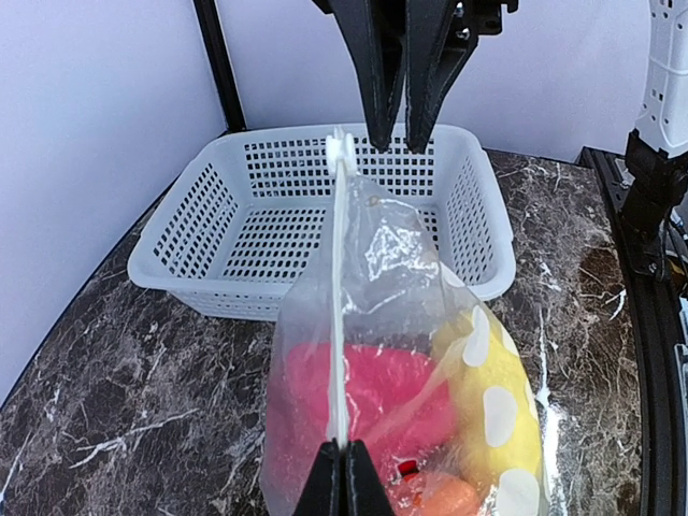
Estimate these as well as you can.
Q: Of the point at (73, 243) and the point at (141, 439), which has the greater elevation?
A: the point at (73, 243)
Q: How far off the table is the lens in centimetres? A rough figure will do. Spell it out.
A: thirty-one centimetres
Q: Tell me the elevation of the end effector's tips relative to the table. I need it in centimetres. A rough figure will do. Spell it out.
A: twenty-one centimetres
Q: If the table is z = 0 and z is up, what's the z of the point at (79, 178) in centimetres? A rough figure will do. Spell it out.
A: twelve centimetres
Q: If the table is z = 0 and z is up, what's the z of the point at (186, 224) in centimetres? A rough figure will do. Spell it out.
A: seven centimetres
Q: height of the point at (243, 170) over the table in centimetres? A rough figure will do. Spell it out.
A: six centimetres
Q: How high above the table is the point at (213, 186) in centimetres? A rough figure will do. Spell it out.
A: seven centimetres
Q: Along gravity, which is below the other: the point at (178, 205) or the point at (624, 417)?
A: the point at (624, 417)
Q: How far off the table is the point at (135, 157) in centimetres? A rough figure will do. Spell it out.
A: eight centimetres
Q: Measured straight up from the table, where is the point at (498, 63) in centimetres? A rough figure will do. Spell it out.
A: thirteen centimetres
